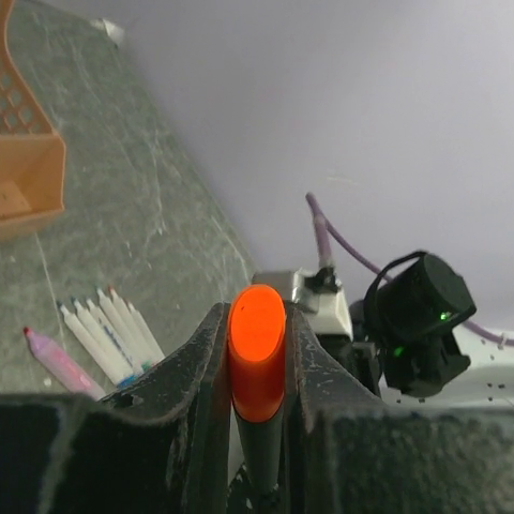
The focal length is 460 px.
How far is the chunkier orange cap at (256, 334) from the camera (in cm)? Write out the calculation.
Physical span ≈ 3.7 cm
Edges: (255, 422), (257, 285)
Span in the image = sqrt((257 - 255)^2 + (422 - 285)^2) = 137 px
Depth = focal length * physical span / span in the image = 460 * 3.7 / 137 = 12.4 cm
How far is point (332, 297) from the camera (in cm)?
33.9
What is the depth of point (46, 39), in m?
0.682
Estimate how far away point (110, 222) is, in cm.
61.0
